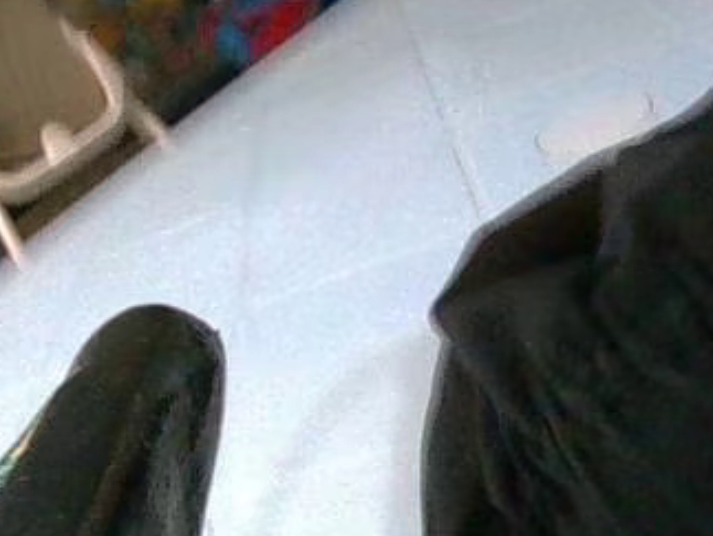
Which of these is closer to the viewer: the spot at 186,420 or the spot at 605,100?
The spot at 186,420
Which of these is closer to the viewer: the spot at 301,470 or the spot at 160,457?
The spot at 160,457
Which of these is closer to the viewer: the spot at 288,526 or the spot at 645,307?
The spot at 645,307
dist the spot at 687,49 to the spot at 288,526 (millimetres)?
293 mm
How far is the spot at 605,100 located from the spot at 301,470 (millimetres)?
232 mm
